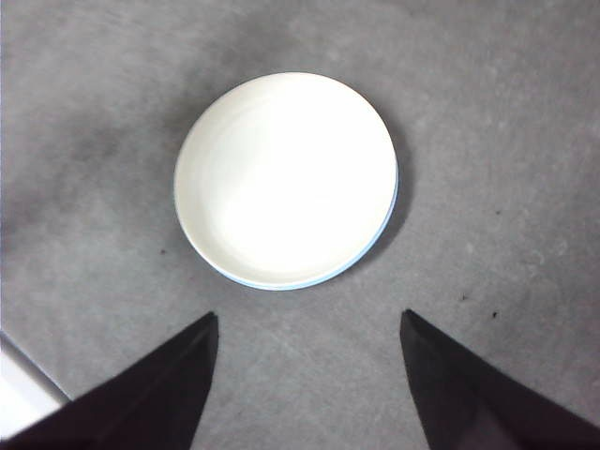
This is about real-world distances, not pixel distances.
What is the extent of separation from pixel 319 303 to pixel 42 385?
0.27 m

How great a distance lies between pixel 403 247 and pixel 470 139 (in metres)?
0.12

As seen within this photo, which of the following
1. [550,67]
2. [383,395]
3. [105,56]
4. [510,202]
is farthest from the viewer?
[105,56]

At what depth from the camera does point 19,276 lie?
442mm

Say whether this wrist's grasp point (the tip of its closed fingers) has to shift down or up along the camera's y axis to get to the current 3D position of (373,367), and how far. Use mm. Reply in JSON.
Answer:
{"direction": "down", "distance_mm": 84}

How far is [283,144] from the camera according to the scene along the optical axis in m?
0.42

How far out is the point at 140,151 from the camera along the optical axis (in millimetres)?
466

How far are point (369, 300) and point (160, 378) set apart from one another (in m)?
0.28

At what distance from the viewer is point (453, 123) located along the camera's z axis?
1.292 feet

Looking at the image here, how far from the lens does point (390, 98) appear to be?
421 mm

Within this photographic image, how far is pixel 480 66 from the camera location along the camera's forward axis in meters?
0.41

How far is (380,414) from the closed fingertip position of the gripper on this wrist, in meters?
0.24

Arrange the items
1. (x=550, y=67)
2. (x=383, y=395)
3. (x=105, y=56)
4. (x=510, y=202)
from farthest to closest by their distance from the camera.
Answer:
(x=105, y=56), (x=550, y=67), (x=510, y=202), (x=383, y=395)

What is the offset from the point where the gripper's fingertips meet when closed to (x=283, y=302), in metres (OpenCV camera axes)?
(-0.022, 0.040, 0.248)

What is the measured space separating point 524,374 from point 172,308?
29.6 centimetres

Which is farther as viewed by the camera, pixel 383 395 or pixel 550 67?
pixel 550 67

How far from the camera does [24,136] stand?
51.4cm

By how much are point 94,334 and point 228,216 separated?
0.17m

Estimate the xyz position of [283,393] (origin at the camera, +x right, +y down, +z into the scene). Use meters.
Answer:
(-0.019, 0.137, 0.343)

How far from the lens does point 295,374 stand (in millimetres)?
346

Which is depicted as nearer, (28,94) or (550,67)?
(550,67)

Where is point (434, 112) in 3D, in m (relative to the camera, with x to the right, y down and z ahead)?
(0.121, -0.105, 0.403)

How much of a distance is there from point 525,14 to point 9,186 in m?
0.59

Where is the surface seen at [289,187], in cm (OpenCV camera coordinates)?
(-1.7, -3.4, 40.2)

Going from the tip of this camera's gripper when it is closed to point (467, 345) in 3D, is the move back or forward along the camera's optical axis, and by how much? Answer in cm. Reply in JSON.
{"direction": "forward", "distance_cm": 20.0}

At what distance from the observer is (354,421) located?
0.32 metres

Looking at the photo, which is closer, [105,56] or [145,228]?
[145,228]
